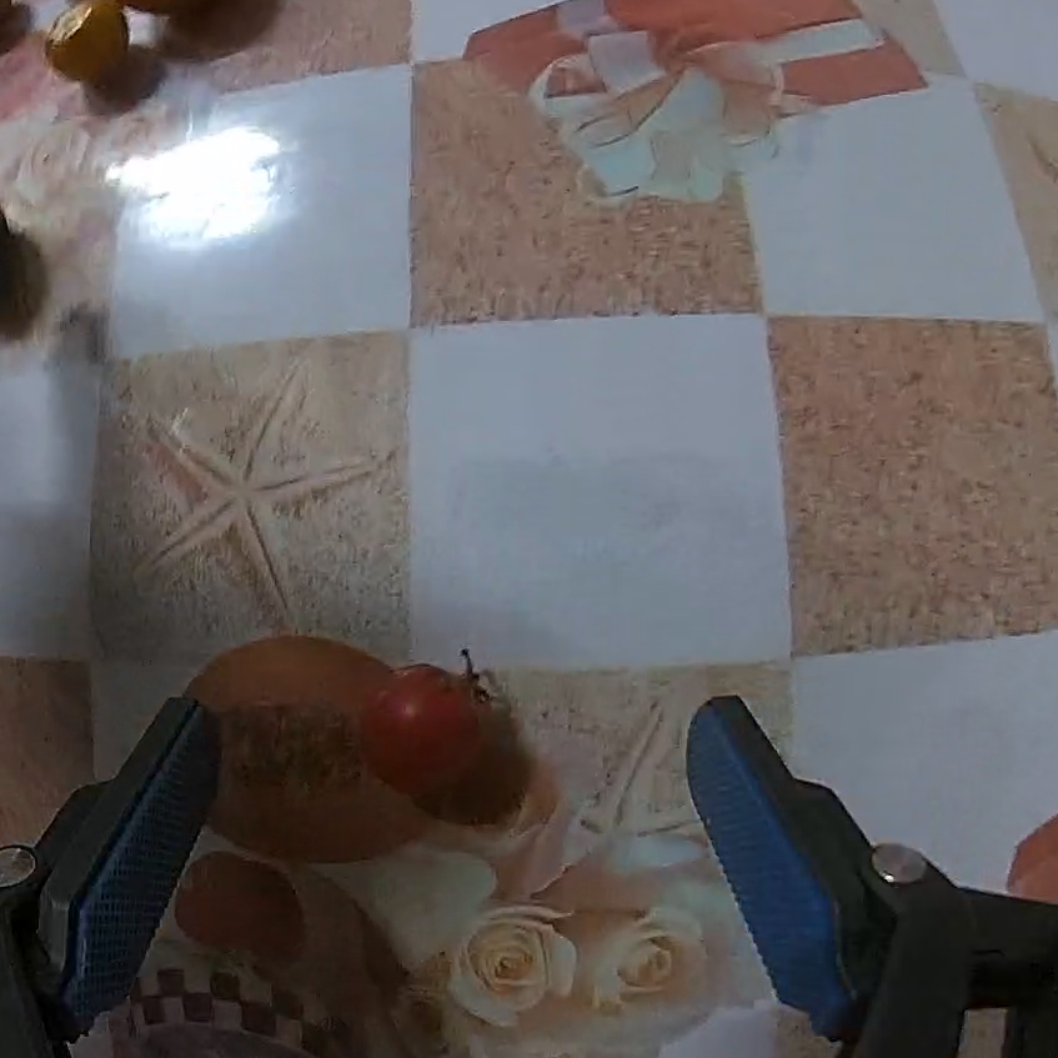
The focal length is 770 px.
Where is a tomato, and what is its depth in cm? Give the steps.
Pixel: (424, 721)
Endpoints: (397, 670), (453, 781)
Apparent span = sqrt((453 - 397)^2 + (781 - 670)^2) = 124 px
Actual span ≈ 2.0 cm
Distance = focal length * actual span / apparent span = 770 * 2.0 / 124 = 12.4 cm
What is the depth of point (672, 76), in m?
0.140
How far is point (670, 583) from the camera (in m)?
0.128
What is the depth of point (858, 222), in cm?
13.1
